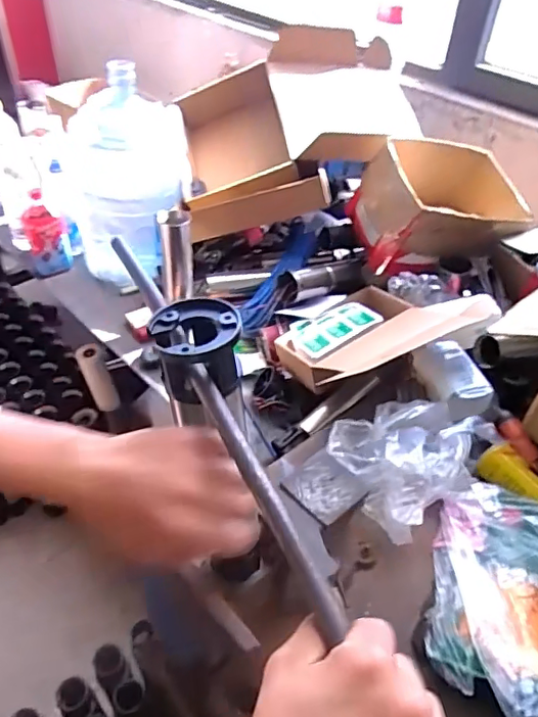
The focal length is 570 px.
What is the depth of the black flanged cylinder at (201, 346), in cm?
46.9
